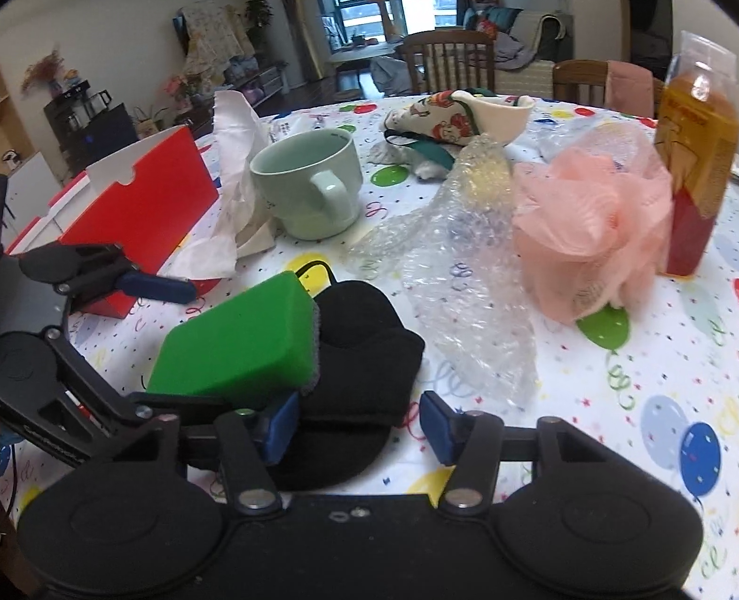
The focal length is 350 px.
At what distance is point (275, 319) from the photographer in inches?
6.74

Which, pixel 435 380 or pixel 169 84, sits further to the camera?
pixel 169 84

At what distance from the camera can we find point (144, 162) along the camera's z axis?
0.279 metres

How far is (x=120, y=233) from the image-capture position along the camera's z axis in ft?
0.865

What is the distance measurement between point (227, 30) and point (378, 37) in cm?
196.2

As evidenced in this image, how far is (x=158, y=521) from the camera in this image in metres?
0.042

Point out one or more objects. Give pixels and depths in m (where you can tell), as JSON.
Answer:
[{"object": "amber bottle", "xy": [698, 151]}, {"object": "printed fabric pouch", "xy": [454, 118], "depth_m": 0.296}, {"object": "pink mesh puff", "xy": [600, 222]}, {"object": "sponge", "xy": [242, 344], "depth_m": 0.168}, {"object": "black cloth", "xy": [365, 362], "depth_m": 0.173}]

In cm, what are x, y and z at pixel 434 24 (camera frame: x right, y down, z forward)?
(91.1, -378.9, 363.0)

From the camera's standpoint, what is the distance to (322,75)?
13.814 ft

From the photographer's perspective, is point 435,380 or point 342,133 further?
point 342,133

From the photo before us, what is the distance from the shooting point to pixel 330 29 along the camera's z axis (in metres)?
3.960

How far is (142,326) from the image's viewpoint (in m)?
0.264

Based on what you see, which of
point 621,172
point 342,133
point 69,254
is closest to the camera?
point 69,254

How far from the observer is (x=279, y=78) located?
3.743 m

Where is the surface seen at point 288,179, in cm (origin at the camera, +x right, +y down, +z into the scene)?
(-5.9, -8.9, 24.4)

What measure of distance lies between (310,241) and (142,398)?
205 mm

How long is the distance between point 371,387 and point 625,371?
0.159m

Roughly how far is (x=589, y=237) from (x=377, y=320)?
130 mm
